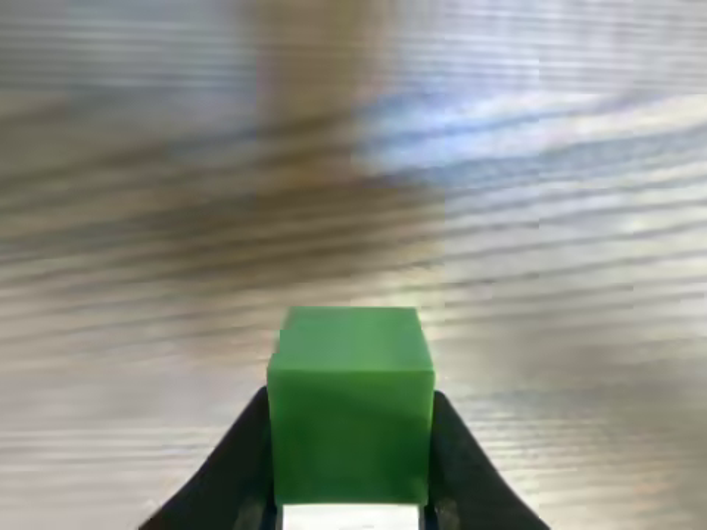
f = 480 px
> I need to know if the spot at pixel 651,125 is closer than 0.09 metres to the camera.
nope
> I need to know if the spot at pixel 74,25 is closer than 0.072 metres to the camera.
nope
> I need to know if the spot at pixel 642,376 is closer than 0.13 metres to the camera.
nope
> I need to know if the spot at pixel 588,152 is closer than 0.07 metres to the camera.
nope
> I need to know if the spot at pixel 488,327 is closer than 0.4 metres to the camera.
yep
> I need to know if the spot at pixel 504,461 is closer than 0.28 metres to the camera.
yep
